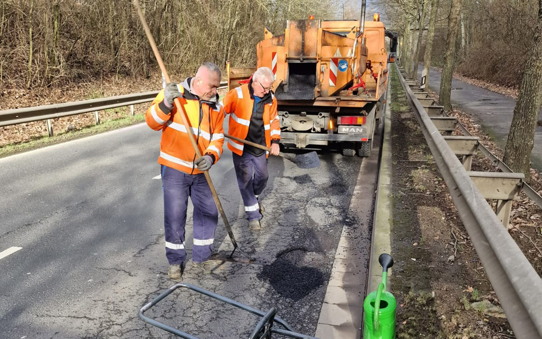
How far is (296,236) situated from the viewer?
5.03 metres

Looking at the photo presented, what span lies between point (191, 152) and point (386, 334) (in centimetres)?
231

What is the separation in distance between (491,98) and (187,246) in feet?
57.5

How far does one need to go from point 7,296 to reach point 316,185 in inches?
176

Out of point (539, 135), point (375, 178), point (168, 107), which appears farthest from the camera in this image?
point (539, 135)

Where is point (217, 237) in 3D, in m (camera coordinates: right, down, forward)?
(-0.61, 0.77, 5.05)

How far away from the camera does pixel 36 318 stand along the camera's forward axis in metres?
3.38

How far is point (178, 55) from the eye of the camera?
2062cm

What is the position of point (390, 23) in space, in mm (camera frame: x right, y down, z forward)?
(12663, -15542, 47281)

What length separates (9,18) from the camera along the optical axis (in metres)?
12.2

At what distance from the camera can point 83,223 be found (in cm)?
524

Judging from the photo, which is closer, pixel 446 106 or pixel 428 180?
pixel 428 180

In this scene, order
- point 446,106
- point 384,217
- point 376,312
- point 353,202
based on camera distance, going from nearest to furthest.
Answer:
point 376,312 → point 384,217 → point 353,202 → point 446,106

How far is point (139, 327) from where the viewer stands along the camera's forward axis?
332cm

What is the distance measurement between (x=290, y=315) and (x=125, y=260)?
1836 mm

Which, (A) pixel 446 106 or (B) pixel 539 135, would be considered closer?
(B) pixel 539 135

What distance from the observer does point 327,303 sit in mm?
3615

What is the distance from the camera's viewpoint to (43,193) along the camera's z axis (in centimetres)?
624

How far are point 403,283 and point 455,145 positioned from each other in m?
2.42

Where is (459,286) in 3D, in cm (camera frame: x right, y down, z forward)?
(142, 88, 337)

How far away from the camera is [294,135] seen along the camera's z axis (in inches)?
322

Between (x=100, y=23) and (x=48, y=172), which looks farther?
(x=100, y=23)

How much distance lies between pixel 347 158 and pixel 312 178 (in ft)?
5.39
